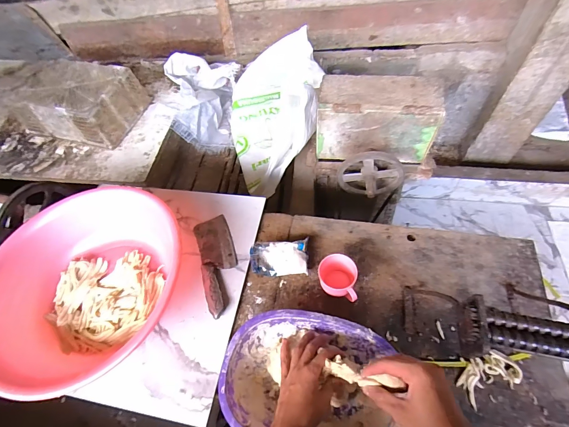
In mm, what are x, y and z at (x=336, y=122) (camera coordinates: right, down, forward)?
(156, -274, 946)

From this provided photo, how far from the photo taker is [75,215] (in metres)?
0.744

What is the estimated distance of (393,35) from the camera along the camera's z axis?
5.046 ft

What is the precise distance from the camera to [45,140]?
54.39 inches

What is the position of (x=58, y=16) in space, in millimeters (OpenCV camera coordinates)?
(-1143, -995, 1582)

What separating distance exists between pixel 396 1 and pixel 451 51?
36.7cm

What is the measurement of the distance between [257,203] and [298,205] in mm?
353

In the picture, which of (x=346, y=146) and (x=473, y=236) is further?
(x=346, y=146)

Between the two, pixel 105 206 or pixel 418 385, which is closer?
pixel 418 385

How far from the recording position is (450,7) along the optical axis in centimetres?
140.8

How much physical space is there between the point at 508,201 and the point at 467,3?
989 millimetres

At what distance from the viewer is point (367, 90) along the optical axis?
913mm

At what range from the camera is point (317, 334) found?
1.911ft

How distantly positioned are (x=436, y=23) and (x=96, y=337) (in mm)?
1795

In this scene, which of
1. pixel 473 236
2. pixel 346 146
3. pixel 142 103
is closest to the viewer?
pixel 473 236

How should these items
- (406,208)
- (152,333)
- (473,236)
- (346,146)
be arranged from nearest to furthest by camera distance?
(152,333) → (473,236) → (346,146) → (406,208)

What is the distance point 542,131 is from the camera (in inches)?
82.70

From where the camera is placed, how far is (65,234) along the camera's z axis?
729 millimetres

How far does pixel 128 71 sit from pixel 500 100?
172.3cm

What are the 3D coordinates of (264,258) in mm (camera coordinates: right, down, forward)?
(-45, 100, 696)

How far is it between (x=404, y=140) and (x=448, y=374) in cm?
66.6

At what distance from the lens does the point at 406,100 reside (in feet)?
2.856

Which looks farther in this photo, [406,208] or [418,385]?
[406,208]
